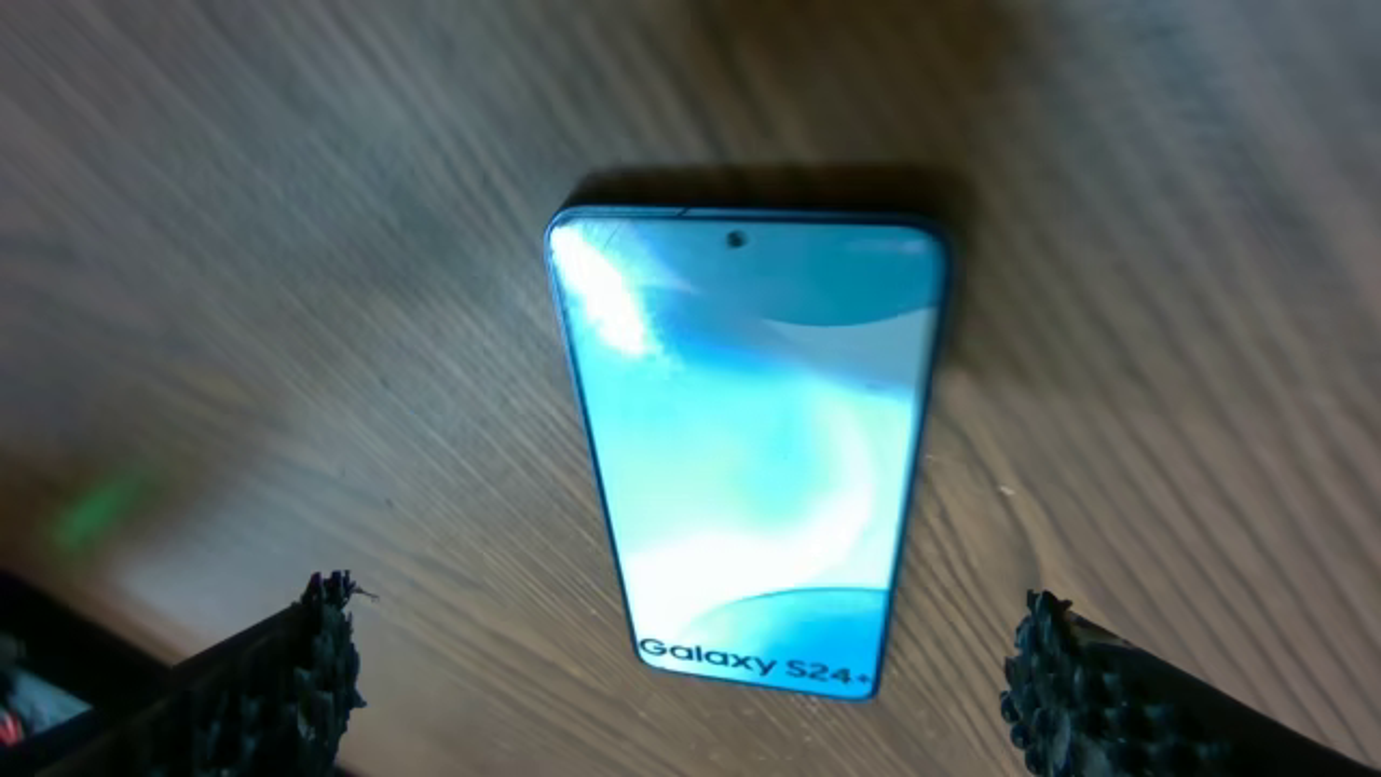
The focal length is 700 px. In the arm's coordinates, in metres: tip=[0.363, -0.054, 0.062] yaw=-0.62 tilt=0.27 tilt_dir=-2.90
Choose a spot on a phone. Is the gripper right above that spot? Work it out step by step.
Phone: pixel (749, 316)
Where the gripper would land: (742, 370)
Offset right in the picture ≈ 0.001 m
Offset up in the picture ≈ 0.013 m
Picture right, in the arm's axes = (cos(yaw), sin(yaw)) = (cos(-0.62), sin(-0.62)) = (0.814, -0.581)
Picture up, in the arm's axes = (-sin(yaw), cos(yaw)) = (0.581, 0.814)
Move = offset right · picture right + offset up · picture up = 0.001 · (0.814, -0.581) + 0.013 · (0.581, 0.814) = (0.008, 0.010) m
Target = tip + move = (0.363, -0.054) + (0.008, 0.010) = (0.371, -0.044) m
Distance to move = √(0.008² + 0.010²) = 0.013 m
Lined up (within 0.02 m)? 0.013 < 0.02, so yes
